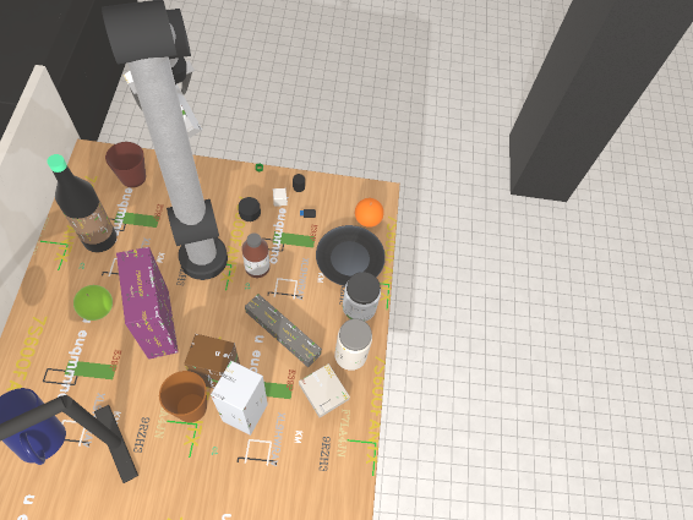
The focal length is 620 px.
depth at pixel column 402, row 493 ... 2.0 m
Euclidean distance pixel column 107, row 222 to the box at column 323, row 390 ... 0.6 m
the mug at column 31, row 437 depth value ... 1.0 m
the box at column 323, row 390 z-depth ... 1.3 m
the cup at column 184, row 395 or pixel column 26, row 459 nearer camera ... Pixel column 26, row 459
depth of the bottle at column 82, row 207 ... 1.3 m
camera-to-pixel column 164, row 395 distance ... 1.2 m
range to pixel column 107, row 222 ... 1.4 m
